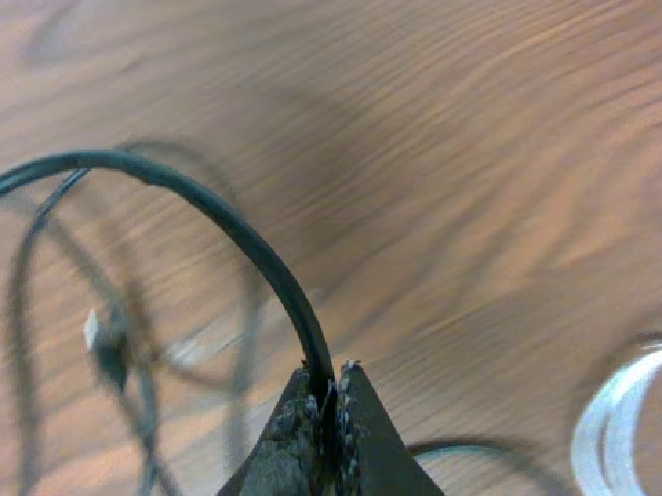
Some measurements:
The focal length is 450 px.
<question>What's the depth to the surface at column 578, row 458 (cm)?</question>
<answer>20.8 cm.</answer>
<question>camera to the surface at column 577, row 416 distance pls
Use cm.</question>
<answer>21.3 cm.</answer>
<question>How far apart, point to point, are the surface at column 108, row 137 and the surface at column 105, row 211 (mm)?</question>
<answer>46 mm.</answer>
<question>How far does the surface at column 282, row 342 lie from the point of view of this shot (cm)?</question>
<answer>22.5 cm.</answer>
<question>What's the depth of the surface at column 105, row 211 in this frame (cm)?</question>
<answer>24.6 cm.</answer>
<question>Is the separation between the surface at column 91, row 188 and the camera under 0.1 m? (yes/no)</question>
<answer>No.</answer>
